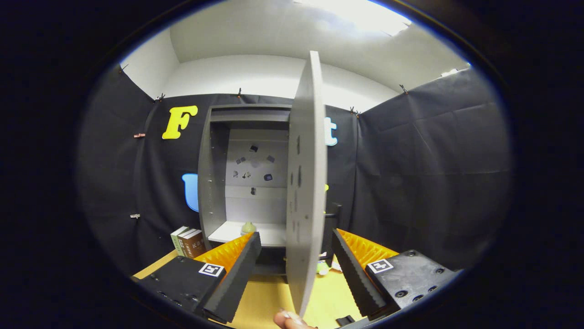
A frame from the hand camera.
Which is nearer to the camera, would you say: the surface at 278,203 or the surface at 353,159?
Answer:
the surface at 278,203
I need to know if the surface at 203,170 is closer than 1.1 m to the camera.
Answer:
yep
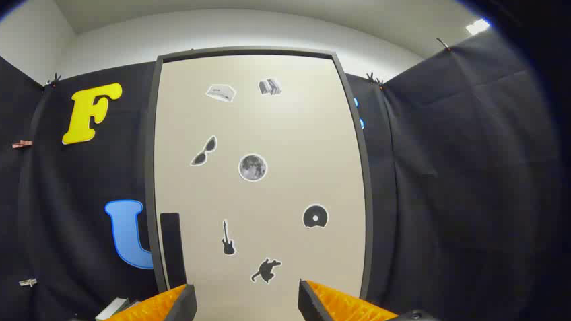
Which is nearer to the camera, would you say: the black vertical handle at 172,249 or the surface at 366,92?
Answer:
the black vertical handle at 172,249
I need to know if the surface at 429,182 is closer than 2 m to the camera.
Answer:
yep
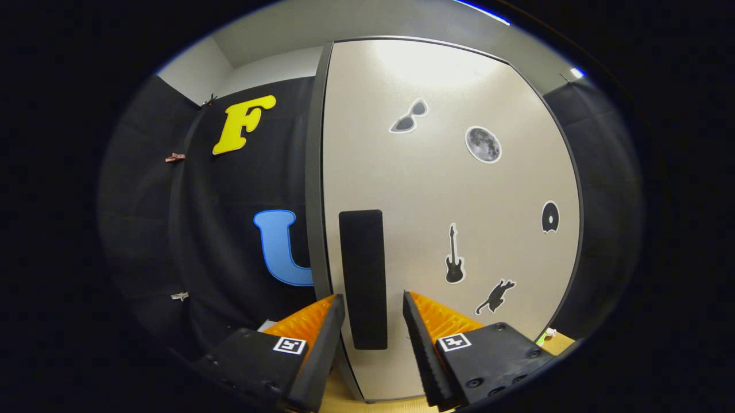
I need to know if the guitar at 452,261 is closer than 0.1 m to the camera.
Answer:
nope
